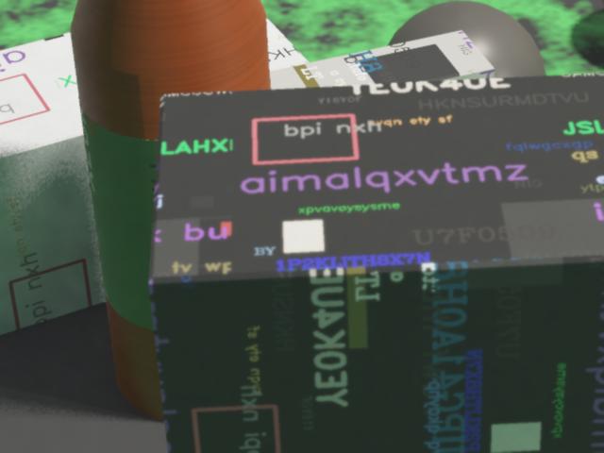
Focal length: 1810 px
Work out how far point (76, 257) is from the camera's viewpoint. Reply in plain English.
Point (76, 257) sits 648 mm from the camera.
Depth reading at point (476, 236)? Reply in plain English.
Looking through the camera, point (476, 236) is about 311 mm away.
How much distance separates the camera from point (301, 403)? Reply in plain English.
The distance between the lens and point (301, 403) is 322 mm.
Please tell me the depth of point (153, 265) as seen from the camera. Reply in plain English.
The range from the camera to point (153, 265) is 308 mm.
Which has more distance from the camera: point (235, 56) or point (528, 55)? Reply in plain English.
From the camera's viewpoint, the farther of point (528, 55) and point (235, 56) is point (528, 55).
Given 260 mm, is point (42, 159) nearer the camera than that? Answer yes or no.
No.
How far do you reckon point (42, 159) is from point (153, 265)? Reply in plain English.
Measured point to point, point (42, 159) and point (153, 265) are 319 mm apart.
